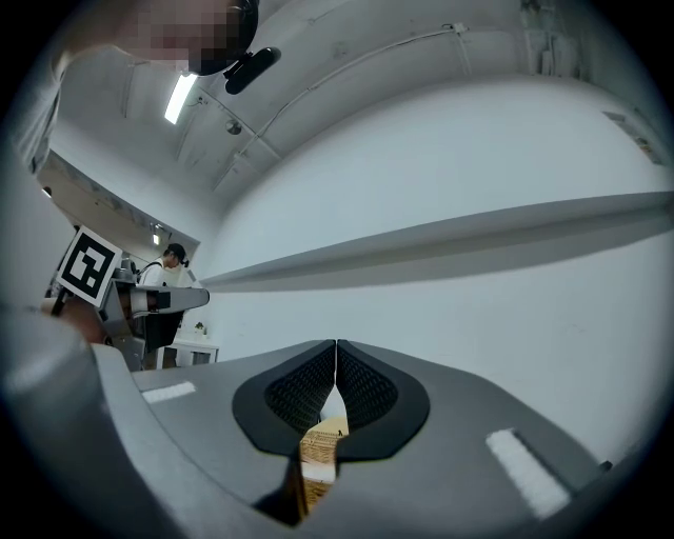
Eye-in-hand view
I'd like to know which is nearer the camera: pixel (464, 212) or pixel (357, 221).
[1] pixel (357, 221)
[2] pixel (464, 212)
Answer: [2]
Which is farther away in this picture, pixel (477, 205) or pixel (399, 266)?
[1] pixel (399, 266)
[2] pixel (477, 205)
Answer: [1]
is pixel (239, 205) more distant from the lens than pixel (404, 344)
[1] Yes
[2] No
Answer: [1]
Guess how far pixel (473, 299) is from the lens.
[1] 45.5 cm
[2] 22.0 cm
Answer: [1]
Measure how far pixel (239, 205) and pixel (473, 299) are from each other.
[1] 487.2 cm
[2] 268.2 cm
[3] 81.3 cm
[4] 147.7 cm
Answer: [2]
